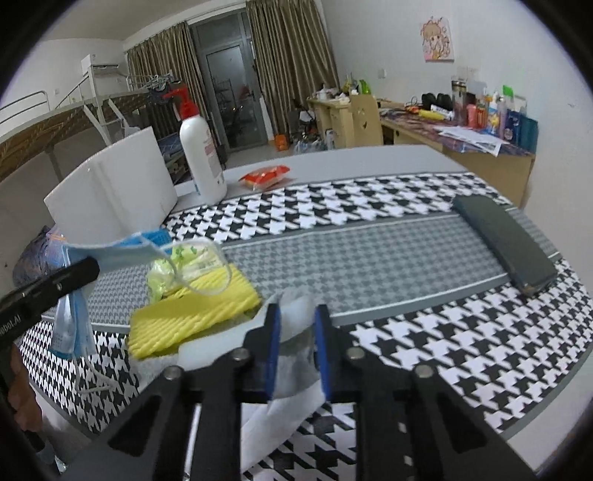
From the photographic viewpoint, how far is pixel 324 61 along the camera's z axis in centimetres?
256.0

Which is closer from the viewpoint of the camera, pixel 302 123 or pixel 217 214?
pixel 217 214

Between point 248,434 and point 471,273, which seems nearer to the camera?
point 248,434

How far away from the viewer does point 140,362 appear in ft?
0.408

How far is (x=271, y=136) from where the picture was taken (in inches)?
135.23

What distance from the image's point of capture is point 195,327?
0.475 ft

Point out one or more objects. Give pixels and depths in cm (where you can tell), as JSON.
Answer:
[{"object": "mask", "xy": [108, 255], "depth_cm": 11.7}, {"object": "white soft sheet", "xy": [293, 322], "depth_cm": 13.2}, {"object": "yellow ribbed sponge cloth", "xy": [196, 315], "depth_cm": 15.3}, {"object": "dark flat case", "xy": [508, 244]}, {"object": "yellow-green packet", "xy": [185, 263], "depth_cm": 19.8}]

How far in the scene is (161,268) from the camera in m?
0.184

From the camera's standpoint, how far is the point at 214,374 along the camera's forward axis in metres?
0.067

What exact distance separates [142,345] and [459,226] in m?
0.327

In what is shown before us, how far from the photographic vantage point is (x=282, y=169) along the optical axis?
0.345 m

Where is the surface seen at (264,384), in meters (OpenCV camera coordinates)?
(-0.011, 0.045, 0.067)

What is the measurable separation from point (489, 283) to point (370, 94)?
253.2 centimetres

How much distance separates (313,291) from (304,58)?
151.17 inches

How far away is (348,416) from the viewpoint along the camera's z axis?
0.346 feet

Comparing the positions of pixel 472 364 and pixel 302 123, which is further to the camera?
pixel 302 123

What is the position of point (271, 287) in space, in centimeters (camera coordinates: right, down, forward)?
(-2.2, 3.1, 19.4)

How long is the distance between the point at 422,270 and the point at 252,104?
3937mm
